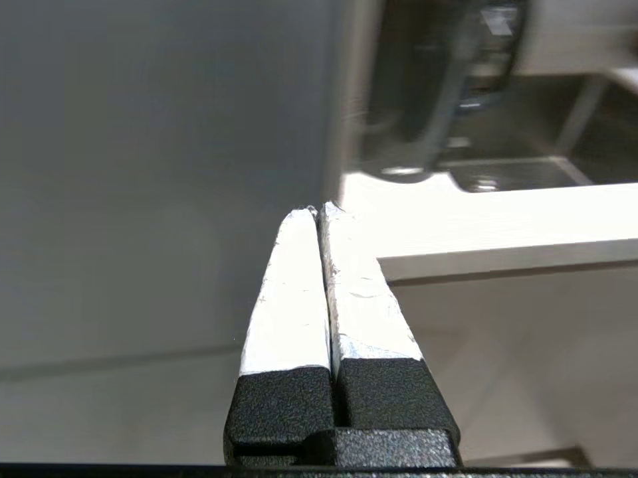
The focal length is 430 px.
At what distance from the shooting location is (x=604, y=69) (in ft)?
3.05

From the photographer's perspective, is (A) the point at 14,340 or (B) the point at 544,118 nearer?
(A) the point at 14,340

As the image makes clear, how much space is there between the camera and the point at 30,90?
0.21 m

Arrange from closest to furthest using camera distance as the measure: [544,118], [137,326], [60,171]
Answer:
[60,171], [137,326], [544,118]

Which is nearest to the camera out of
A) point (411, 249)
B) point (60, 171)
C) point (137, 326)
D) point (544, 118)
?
point (60, 171)

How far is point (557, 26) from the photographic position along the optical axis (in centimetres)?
93.7

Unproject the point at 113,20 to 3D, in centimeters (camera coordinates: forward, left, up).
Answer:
(19.9, 9.9, 10.5)

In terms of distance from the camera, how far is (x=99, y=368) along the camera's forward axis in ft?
1.19

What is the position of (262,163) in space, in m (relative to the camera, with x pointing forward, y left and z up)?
(0.273, 0.037, 0.048)

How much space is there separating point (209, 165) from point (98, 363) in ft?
0.72

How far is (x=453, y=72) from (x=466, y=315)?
0.31m

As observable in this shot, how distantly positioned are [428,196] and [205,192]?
35.2 cm

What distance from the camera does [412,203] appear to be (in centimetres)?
54.6

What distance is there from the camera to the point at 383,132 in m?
0.53

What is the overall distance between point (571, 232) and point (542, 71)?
535 millimetres

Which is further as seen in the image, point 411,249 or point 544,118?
point 544,118

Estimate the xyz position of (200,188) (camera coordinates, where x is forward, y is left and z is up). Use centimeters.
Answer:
(27.3, 7.7, 3.2)

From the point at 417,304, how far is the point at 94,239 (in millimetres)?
396

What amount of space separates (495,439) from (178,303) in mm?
880

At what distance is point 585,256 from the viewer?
0.54 m

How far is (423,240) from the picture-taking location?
1.637 ft

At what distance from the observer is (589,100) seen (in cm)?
96.2
